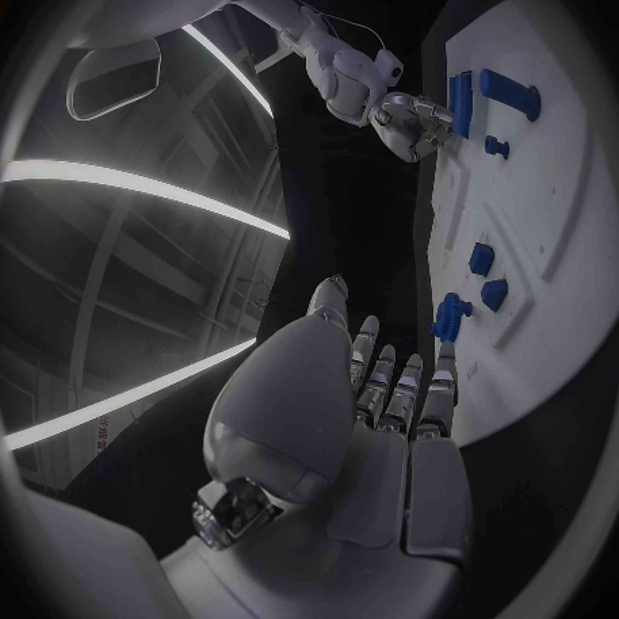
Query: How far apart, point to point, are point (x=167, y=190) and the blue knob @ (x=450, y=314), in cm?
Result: Just about 192.4 centimeters.
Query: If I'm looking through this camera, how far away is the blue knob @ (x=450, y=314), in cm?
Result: Close to 19.7 centimeters.
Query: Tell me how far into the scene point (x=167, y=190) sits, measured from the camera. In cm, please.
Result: 118.1 centimeters or so.
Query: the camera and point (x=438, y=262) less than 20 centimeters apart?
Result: Nope
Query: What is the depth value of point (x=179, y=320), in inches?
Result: Around 80.2 inches.
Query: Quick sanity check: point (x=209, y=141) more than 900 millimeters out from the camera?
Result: Yep
